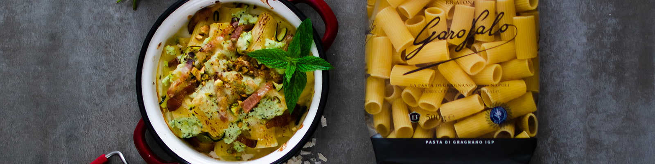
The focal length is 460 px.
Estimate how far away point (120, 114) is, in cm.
50.6
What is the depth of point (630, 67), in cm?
46.7
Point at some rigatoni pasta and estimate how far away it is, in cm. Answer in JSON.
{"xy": [394, 28], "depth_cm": 42.1}
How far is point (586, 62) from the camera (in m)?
0.469
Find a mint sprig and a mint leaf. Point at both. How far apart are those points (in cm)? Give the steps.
Mint sprig: pixel (294, 62), depth ~ 40.7 cm
Mint leaf: pixel (271, 58), depth ~ 40.4 cm
Gap across the image ~ 2.0 cm
Depth gap = 40.7 - 40.4 = 0.3 cm
Total distance = sqrt(gap across the image**2 + depth gap**2) = sqrt(2.0**2 + 0.3**2) = 2.0 cm
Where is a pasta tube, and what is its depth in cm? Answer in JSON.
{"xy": [461, 108], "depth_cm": 41.5}
